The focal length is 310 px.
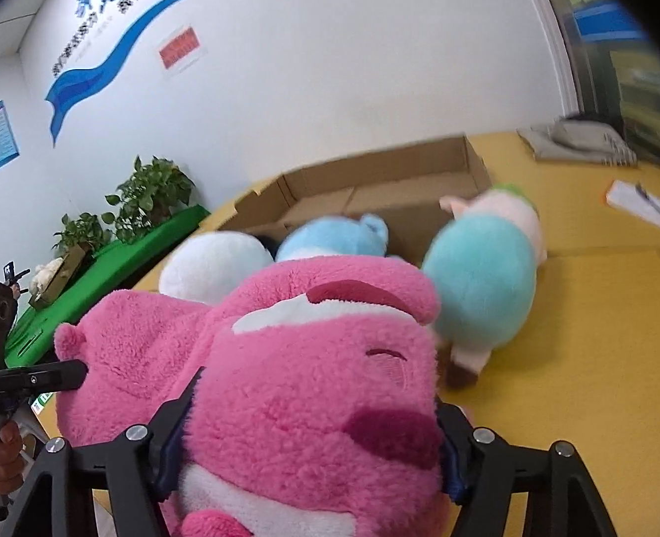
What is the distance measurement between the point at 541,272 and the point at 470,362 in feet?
0.57

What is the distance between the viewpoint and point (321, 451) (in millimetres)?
67

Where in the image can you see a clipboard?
[645, 208]

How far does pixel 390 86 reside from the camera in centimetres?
88.0

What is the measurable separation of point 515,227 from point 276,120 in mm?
1069

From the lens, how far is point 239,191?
50.93 inches

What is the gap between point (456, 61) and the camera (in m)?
0.76

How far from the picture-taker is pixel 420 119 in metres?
0.92

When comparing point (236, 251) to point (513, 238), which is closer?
point (513, 238)

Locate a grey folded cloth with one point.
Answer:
[576,138]

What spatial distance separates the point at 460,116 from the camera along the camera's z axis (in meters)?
0.87

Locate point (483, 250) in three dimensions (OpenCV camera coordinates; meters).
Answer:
(0.103, -0.013, 0.184)

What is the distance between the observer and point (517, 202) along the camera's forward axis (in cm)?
23.2

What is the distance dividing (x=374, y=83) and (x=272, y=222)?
2.110 ft

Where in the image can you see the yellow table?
(606, 342)

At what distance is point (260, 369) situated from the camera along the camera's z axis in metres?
0.09

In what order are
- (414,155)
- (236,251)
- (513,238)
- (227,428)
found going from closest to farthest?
(227,428) → (513,238) → (236,251) → (414,155)

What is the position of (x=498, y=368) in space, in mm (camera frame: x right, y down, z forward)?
(139, 79, 210)

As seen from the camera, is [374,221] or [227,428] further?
[374,221]

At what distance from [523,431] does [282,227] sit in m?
0.35
